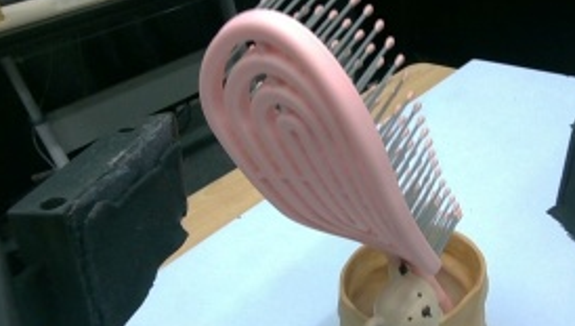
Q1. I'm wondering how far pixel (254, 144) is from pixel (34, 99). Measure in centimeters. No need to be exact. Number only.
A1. 153

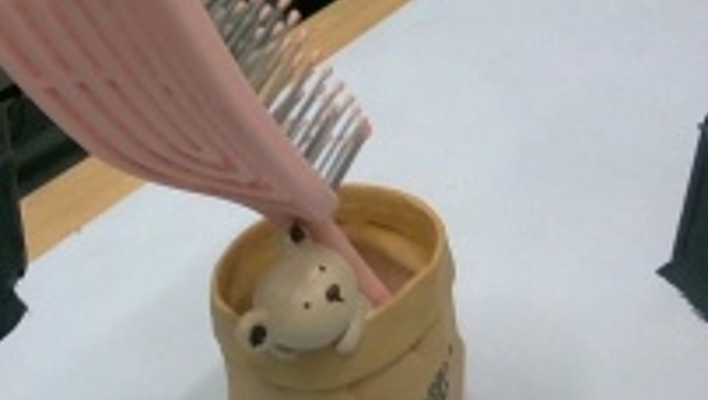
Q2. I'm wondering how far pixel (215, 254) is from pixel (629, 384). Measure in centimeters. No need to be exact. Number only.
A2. 20

